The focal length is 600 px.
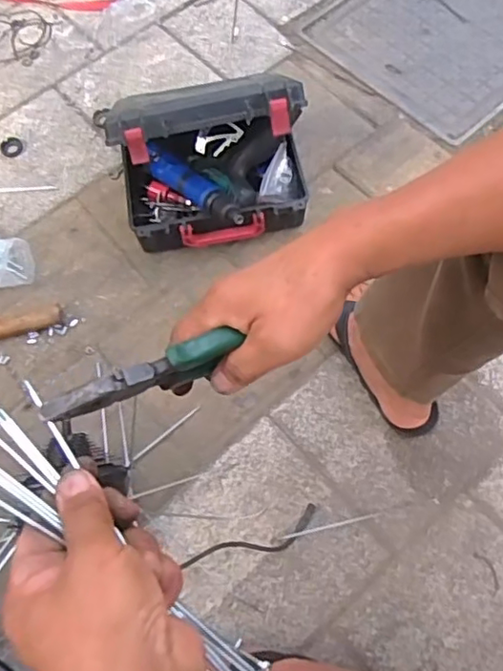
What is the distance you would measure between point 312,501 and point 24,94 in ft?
2.90

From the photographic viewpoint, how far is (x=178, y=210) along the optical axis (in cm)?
91.1

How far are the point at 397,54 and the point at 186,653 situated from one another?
3.721 feet

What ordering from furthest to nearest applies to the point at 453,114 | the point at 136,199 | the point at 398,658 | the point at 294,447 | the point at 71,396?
the point at 453,114 → the point at 136,199 → the point at 294,447 → the point at 398,658 → the point at 71,396

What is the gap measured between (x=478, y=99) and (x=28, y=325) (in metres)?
0.89

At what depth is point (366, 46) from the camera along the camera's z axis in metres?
1.14

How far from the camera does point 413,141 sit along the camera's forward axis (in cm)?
103.3

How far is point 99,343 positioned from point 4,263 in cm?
20.4

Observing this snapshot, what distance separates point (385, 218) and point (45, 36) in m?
1.03

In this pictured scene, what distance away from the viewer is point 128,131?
0.76 metres

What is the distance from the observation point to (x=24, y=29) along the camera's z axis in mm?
1133

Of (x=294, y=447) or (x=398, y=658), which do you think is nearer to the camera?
(x=398, y=658)

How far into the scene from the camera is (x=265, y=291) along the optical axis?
39.5 centimetres

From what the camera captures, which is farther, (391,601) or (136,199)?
(136,199)

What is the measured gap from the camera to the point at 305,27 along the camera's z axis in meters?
1.17

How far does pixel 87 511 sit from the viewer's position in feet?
1.09

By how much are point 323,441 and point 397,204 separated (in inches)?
20.20

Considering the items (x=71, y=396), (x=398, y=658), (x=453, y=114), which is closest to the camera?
(x=71, y=396)

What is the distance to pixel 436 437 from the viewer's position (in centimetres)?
84.7

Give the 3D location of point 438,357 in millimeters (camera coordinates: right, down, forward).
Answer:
(201, 22, 649)

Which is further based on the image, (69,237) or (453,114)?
(453,114)

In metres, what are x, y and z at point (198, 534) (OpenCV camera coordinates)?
(-0.071, 0.260, 0.805)

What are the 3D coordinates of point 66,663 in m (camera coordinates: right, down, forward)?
(-0.084, 0.147, 0.280)
